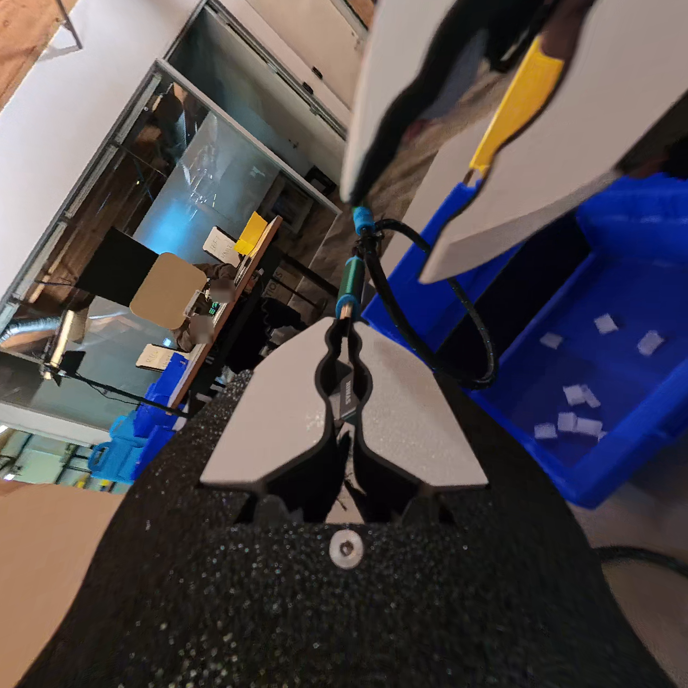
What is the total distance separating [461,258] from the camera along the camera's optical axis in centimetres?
9.7

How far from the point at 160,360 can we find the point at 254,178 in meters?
2.542

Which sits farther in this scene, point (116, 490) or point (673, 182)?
point (116, 490)

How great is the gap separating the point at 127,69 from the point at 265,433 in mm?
4486

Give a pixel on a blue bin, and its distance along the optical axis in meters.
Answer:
[593,477], 0.182 meters

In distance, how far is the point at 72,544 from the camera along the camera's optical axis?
14.24 inches

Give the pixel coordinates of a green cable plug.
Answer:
[349, 278]

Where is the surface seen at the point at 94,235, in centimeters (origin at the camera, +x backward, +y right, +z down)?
(-321.0, -272.0, -118.2)

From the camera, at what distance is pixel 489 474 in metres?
0.065

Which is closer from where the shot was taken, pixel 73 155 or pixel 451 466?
pixel 451 466

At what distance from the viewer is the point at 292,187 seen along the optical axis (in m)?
3.981

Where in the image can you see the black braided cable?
(492, 359)

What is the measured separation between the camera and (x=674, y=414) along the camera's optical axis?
6.71 inches

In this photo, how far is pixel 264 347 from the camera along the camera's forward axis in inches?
78.73

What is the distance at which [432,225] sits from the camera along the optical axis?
0.389 m

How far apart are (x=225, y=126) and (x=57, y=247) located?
2233mm

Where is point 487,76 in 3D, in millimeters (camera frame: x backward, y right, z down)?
(-2670, 1295, -2412)

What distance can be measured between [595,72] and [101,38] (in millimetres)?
4602

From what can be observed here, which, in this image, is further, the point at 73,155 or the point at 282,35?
the point at 282,35

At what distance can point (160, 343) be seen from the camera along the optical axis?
134.52 inches
